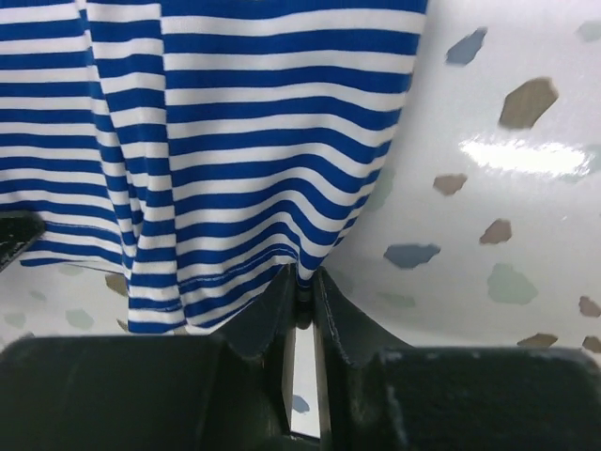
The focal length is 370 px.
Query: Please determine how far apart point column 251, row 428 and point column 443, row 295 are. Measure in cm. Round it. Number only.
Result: 10
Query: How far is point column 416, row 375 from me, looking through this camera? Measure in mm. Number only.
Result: 32
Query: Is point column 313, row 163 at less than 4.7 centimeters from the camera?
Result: no
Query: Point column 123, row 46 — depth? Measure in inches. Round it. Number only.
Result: 4
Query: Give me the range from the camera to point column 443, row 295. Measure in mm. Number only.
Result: 142
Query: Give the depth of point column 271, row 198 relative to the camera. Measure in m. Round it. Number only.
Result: 0.13
